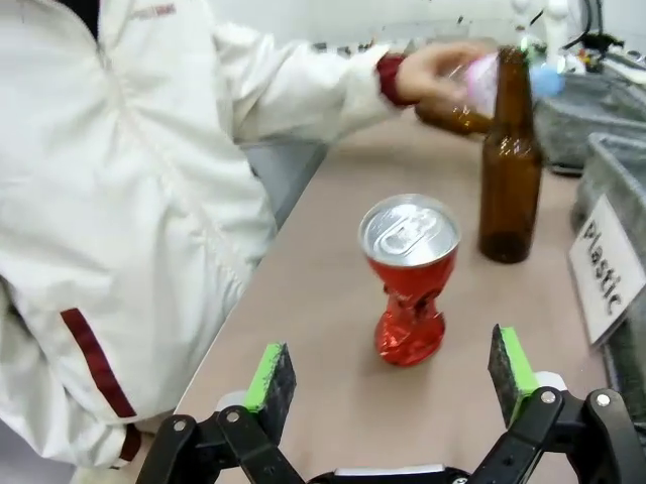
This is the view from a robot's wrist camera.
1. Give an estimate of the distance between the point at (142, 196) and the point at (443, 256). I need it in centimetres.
25.2
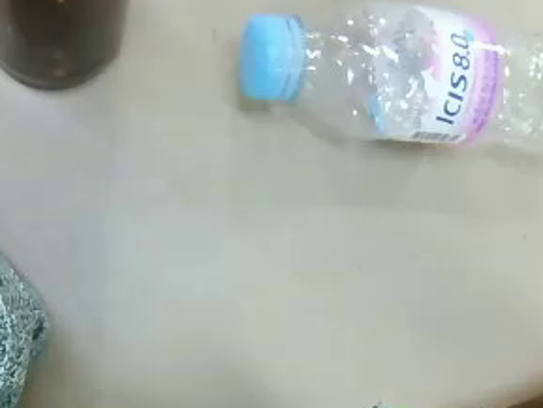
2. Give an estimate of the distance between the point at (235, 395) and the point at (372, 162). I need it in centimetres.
11.4
